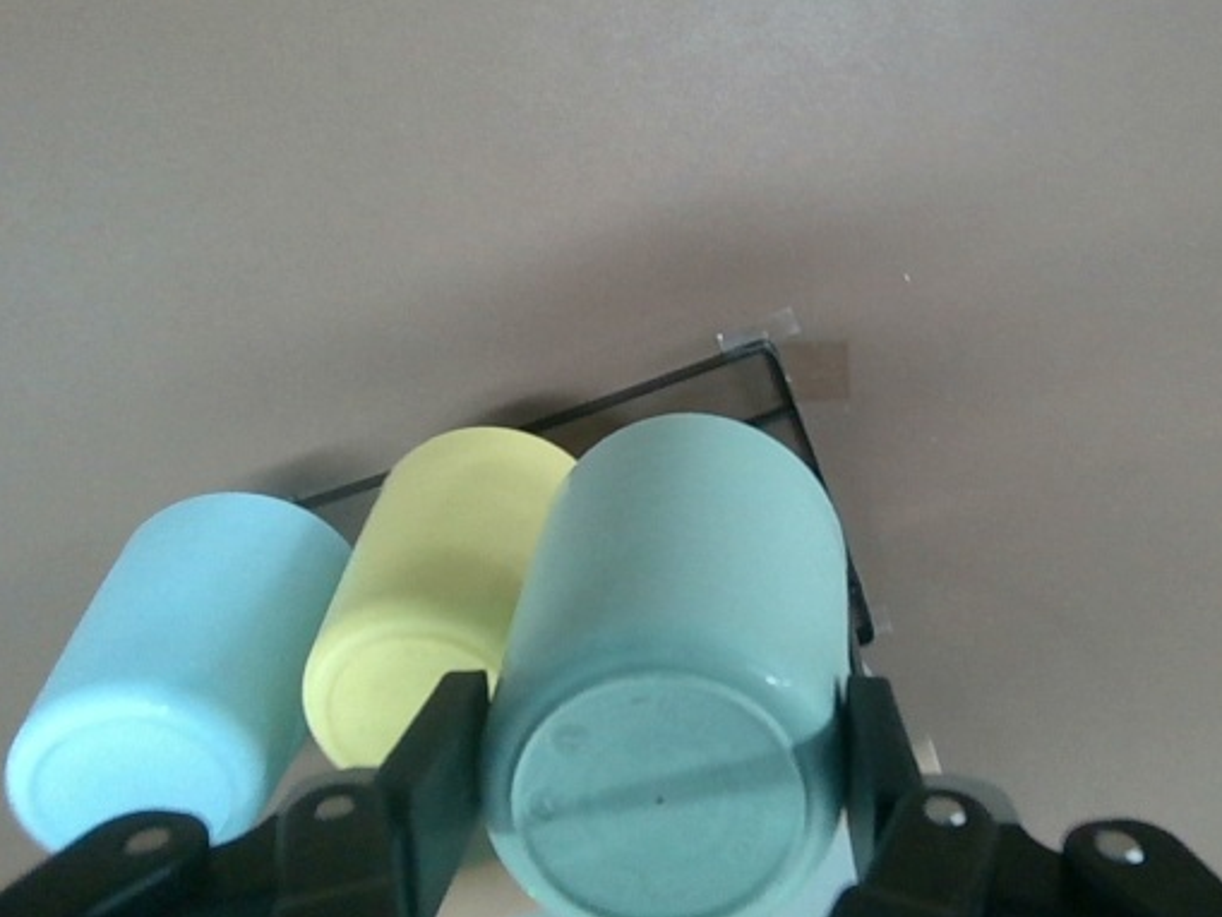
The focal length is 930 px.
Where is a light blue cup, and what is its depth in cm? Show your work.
Location: (169, 702)
Endpoints: (78, 625), (296, 745)
Span in the image = sqrt((296 - 78)**2 + (745 - 625)**2) = 249 px
Physical span ~ 6.7 cm
Depth = focal length * physical span / span in the image = 930 * 6.7 / 249 = 25.0 cm
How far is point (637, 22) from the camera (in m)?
0.318
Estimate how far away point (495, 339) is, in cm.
34.7
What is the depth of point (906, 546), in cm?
37.1
